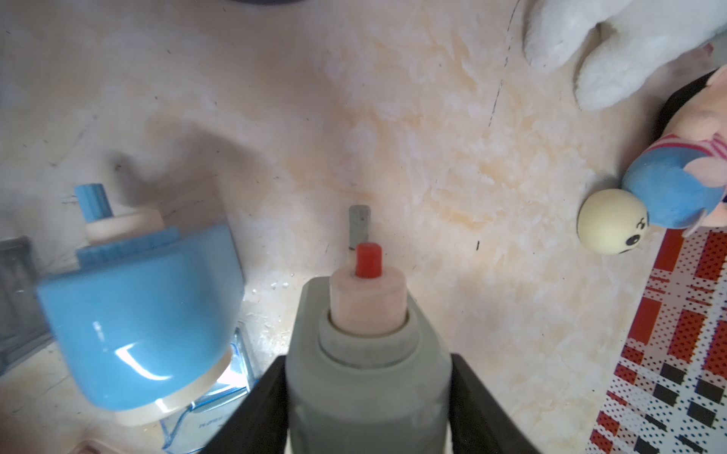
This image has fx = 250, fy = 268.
What is the depth value of the red knob at (368, 259)? Use m. No need to be exact. Just the number.

0.08

Which is the closer of the two, the spot at (240, 318) or the spot at (154, 215)?

spot at (154, 215)

Looking at this photo, what's the depth of the blue sharpener at (138, 314)? Use m. No need to be exact. Just the number.

0.10

distance from camera to the spot at (260, 248)? Use m. No need to be exact. Just the number.

0.19

